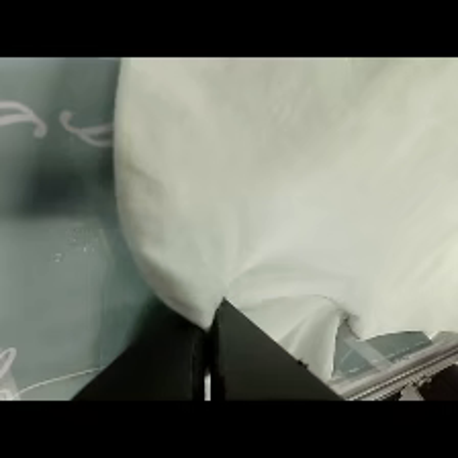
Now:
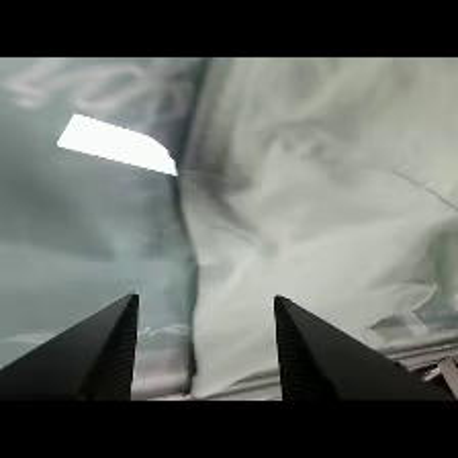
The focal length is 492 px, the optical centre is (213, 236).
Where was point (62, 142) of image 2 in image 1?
out of view
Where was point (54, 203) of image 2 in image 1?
out of view
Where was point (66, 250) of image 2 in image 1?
out of view
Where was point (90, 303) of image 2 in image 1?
out of view
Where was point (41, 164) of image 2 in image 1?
out of view
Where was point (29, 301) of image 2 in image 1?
out of view
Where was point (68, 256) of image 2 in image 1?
out of view
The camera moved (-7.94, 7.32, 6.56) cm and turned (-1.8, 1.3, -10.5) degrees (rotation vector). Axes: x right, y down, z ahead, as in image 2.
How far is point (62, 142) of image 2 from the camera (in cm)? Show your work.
Same point in image 1: out of view, so can't triangulate
Estimated depth ≈ 13.4 cm
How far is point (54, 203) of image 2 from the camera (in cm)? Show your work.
Same point in image 1: out of view, so can't triangulate
Estimated depth ≈ 15.1 cm
